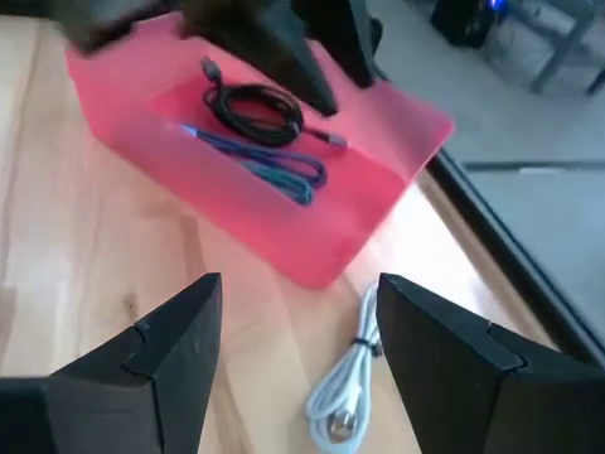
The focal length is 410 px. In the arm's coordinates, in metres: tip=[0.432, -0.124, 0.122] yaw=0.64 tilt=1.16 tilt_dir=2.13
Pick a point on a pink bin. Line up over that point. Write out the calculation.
Pink bin: pixel (314, 247)
Spot straight below the gripper: (245, 449)
Offset right in the picture: about 0.031 m
Offset up in the picture: about 0.097 m
Picture right, in the arm's axes = (cos(yaw), sin(yaw)) = (cos(0.64), sin(0.64)) = (0.802, 0.597)
Picture up, in the arm's axes = (-sin(yaw), cos(yaw)) = (-0.597, 0.802)
Move = offset right * picture right + offset up * picture up = 0.031 * (0.802, 0.597) + 0.097 * (-0.597, 0.802) = (-0.033, 0.096) m
Goal = tip + move = (0.432, -0.124) + (-0.033, 0.096) = (0.399, -0.028) m
Distance to move = sqrt((-0.033)^2 + 0.096^2) = 0.102 m
Lined up before the move (within 0.02 m)? 0.102 >= 0.02, so no
